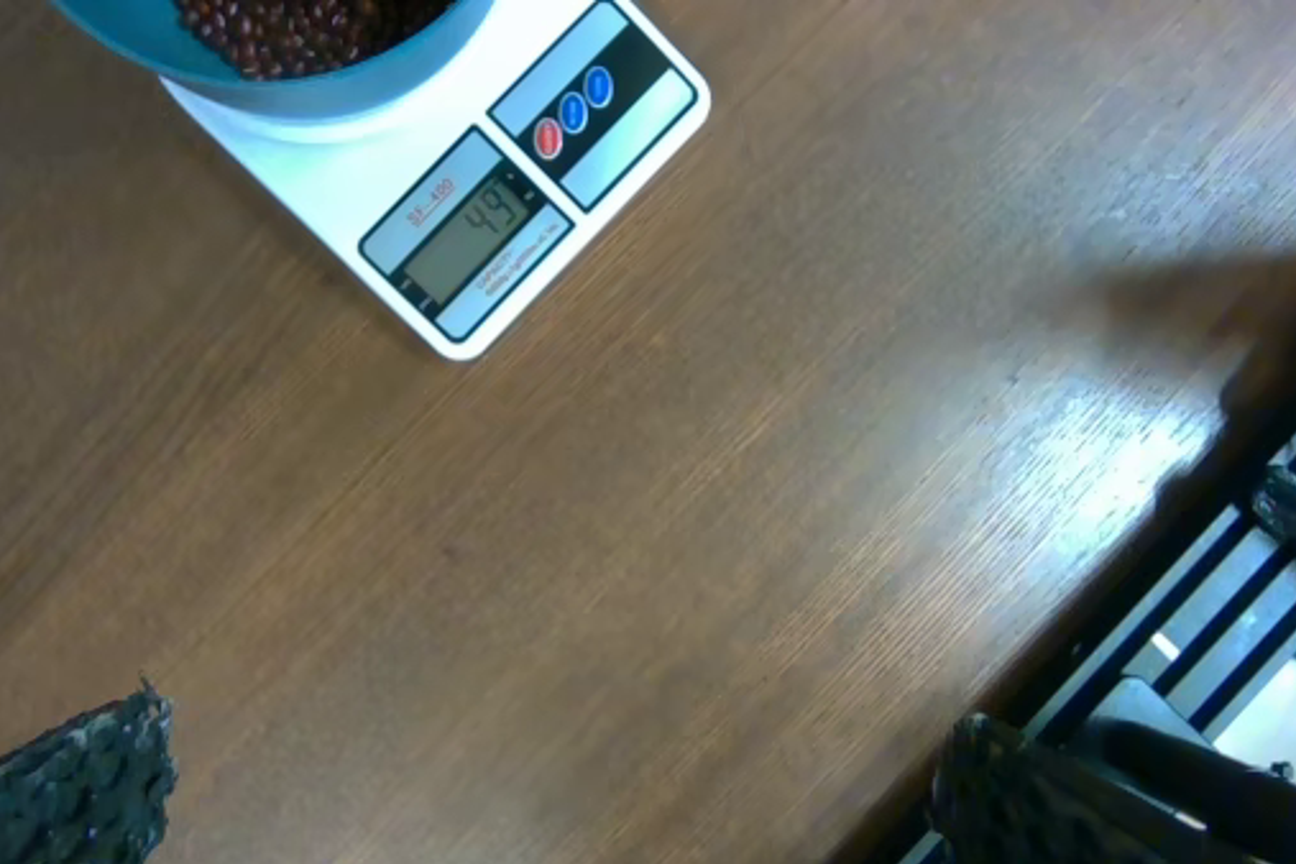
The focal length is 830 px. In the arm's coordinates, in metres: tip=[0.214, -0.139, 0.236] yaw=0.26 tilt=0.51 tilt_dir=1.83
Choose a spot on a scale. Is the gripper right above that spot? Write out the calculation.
Scale: at (479, 244)
Where the gripper would land: (566, 575)
Gap right in the picture ≈ -0.037 m
Gap up in the picture ≈ 0.131 m
Picture right, in the arm's axes = (cos(yaw), sin(yaw)) = (cos(0.26), sin(0.26)) = (0.966, 0.257)
Picture up, in the arm's axes = (-sin(yaw), cos(yaw)) = (-0.257, 0.966)
Move = gap right · picture right + gap up · picture up = -0.037 · (0.966, 0.257) + 0.131 · (-0.257, 0.966) = (-0.069, 0.117) m
Goal = tip + move = (0.214, -0.139) + (-0.069, 0.117) = (0.145, -0.022) m
Distance to move = √((-0.069)² + 0.117²) = 0.136 m
Lined up (within 0.02 m)? 0.136 ≥ 0.02, so no
